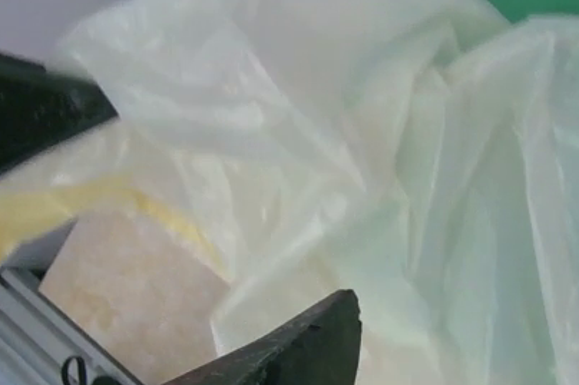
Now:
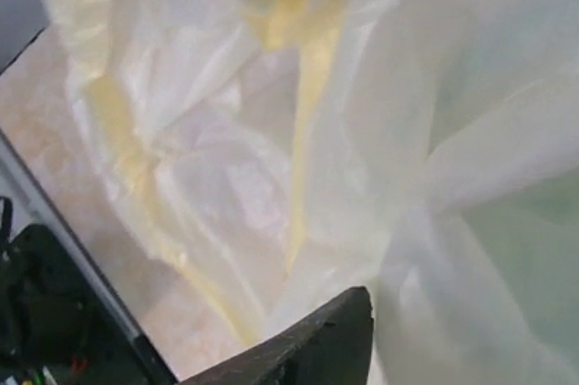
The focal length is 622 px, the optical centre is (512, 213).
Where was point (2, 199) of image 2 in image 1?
[73, 358]
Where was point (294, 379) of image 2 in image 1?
on the gripper
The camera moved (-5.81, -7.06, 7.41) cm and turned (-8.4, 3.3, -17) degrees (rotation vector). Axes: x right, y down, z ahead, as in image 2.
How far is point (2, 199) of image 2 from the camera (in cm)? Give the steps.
In image 1: (73, 358)
Lens distortion: too large to triangulate
Depth ≈ 54.8 cm
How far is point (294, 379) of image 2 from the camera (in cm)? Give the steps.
In image 1: it moves with the camera, so can't triangulate
Depth ≈ 9.4 cm
